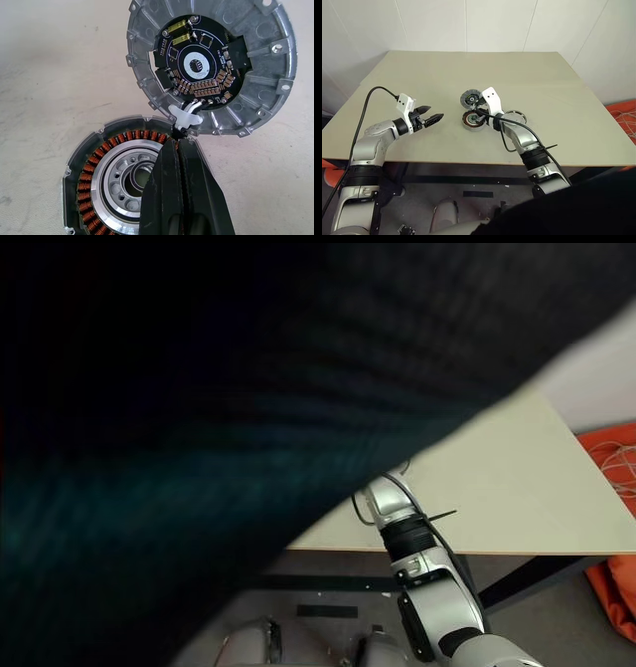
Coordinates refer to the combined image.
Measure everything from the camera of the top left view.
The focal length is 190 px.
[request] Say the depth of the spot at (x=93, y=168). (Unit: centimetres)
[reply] 12.7 cm
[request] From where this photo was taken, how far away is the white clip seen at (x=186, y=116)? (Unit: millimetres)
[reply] 126 mm
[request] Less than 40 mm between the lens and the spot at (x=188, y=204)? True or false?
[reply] false
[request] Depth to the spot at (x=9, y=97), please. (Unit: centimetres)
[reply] 19.0 cm
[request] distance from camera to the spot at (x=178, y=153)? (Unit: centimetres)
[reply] 9.1 cm
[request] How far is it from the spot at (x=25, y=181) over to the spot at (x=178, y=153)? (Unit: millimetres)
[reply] 122 mm
